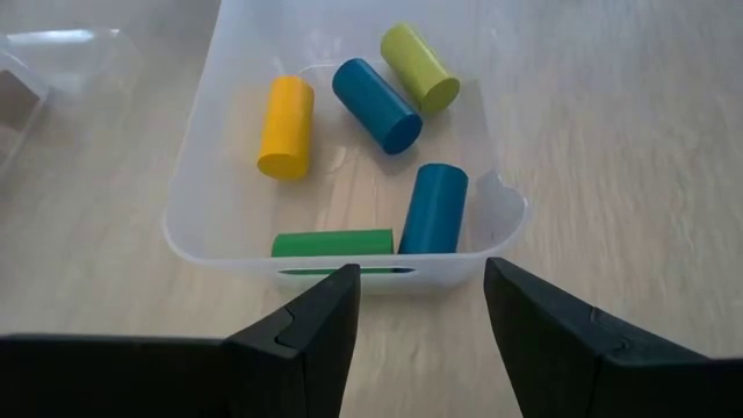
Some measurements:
### From this photo, how wide is the yellow block at pixel (287, 125)?
2.7 centimetres

### From this photo, how wide is the yellow-green cylinder at pixel (430, 81)?
2.6 centimetres

### Longest side of the yellow-green cylinder at pixel (430, 81) — how long?
6.5 centimetres

### How long is it, the yellow block at pixel (287, 125)?
6.7 centimetres

